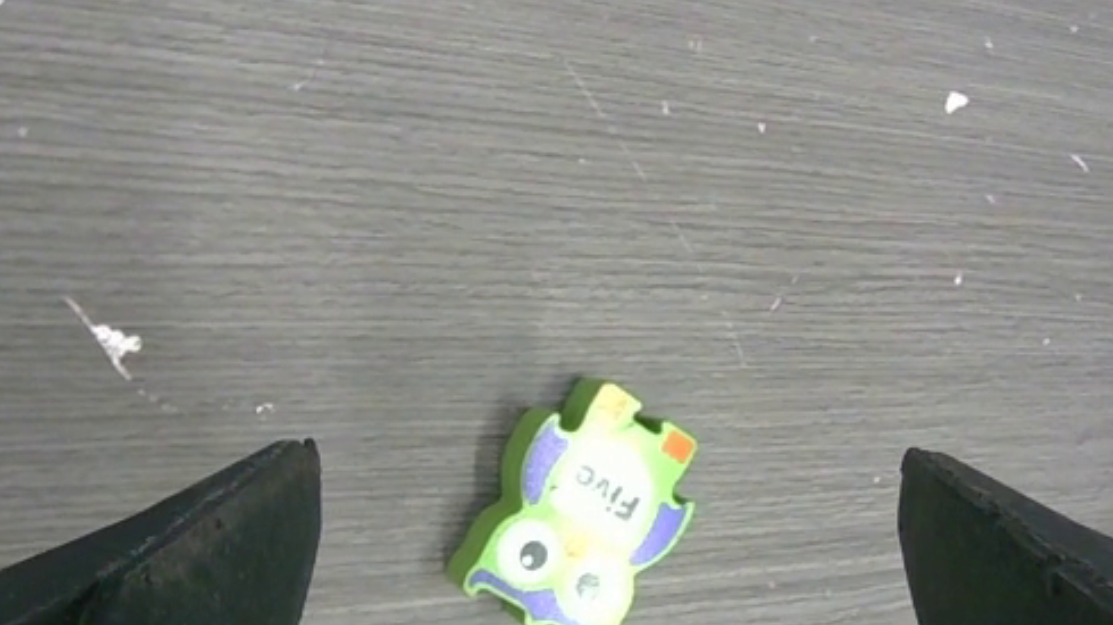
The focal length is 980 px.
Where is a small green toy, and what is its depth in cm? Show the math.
Pixel: (584, 519)
Edges: (523, 614), (640, 409)
Span in the image = √((640 - 523)² + (614 - 409)²) = 236 px
Actual span ≈ 6.6 cm
Depth = focal length · actual span / span in the image = 980 · 6.6 / 236 = 27.4 cm
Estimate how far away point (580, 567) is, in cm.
27.1
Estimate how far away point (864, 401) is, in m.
0.334
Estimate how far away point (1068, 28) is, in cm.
37.0
